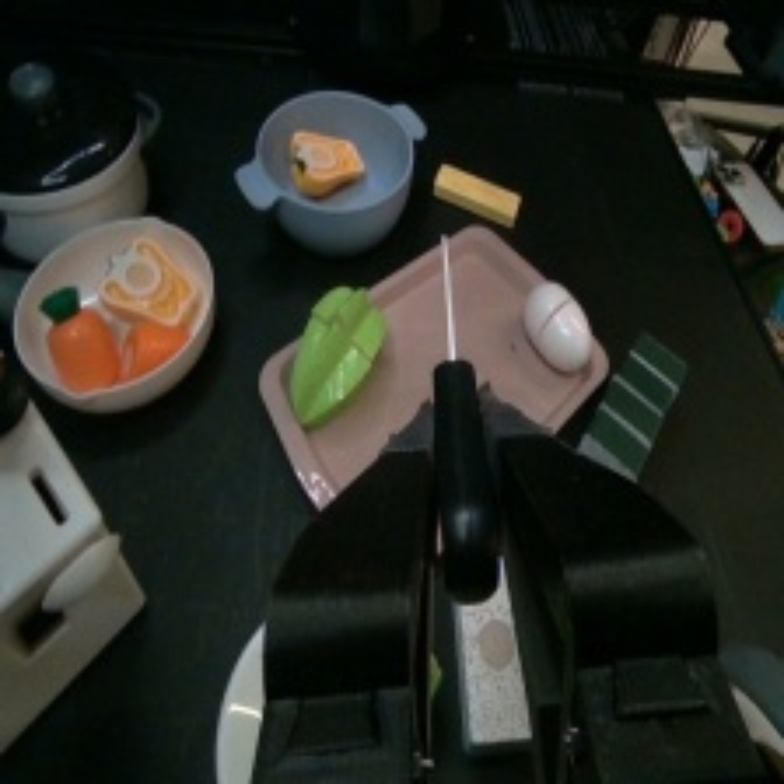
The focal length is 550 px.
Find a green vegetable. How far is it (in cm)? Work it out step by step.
Pixel: (344, 337)
Opposite edges: (298, 343), (369, 373)
Size in pixels = sqrt((369 - 298)^2 + (373 - 343)^2) = 77 px
Real size: about 4.7 cm
Distance from the camera = focal length * real size / size in pixels = 550 * 4.7 / 77 = 33.6 cm
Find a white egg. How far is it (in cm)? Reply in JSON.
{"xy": [558, 327], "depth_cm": 38.0}
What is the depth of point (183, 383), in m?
0.357
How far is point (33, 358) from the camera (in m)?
0.321
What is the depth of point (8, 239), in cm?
37.4
